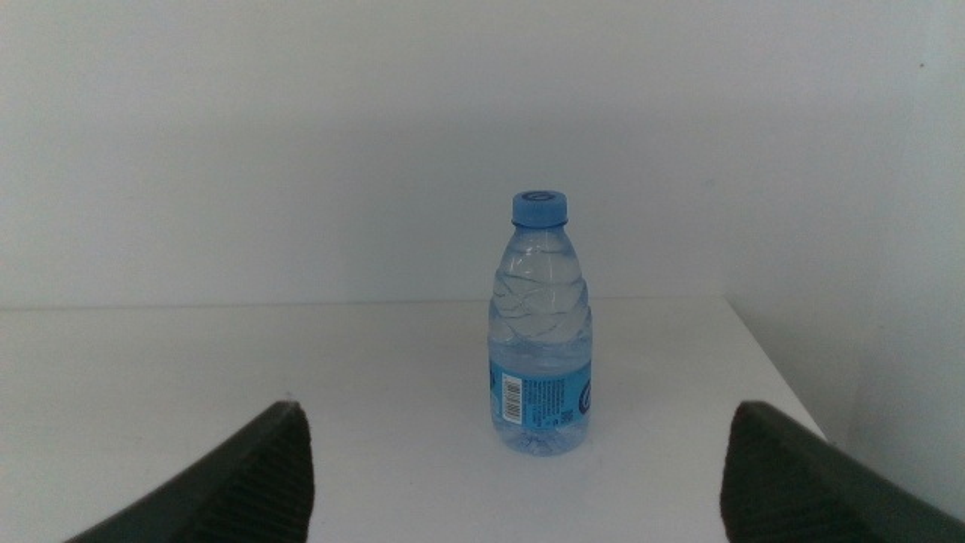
how far is the bottle in front of gripper along the direction its pointing

260 mm more.

For alignment with the bottle, what lateral step should the arm take?

It's 28 mm to the right.

